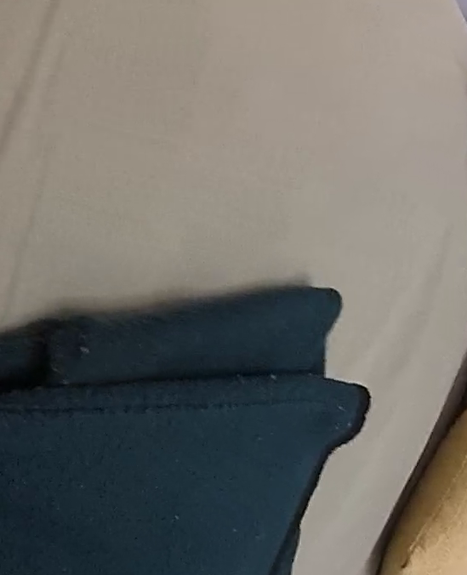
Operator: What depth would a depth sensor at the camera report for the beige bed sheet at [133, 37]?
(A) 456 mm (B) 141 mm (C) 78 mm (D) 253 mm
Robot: (B)
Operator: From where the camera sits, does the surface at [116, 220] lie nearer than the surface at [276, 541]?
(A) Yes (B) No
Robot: (A)
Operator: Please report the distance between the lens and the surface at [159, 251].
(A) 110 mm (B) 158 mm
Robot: (B)
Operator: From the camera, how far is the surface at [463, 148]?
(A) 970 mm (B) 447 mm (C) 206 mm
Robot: (B)
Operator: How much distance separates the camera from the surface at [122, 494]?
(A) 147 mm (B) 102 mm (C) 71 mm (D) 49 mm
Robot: (A)
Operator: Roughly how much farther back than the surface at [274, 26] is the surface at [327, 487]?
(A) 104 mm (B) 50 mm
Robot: (A)
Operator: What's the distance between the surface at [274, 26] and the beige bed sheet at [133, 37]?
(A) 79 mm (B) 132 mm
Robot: (A)
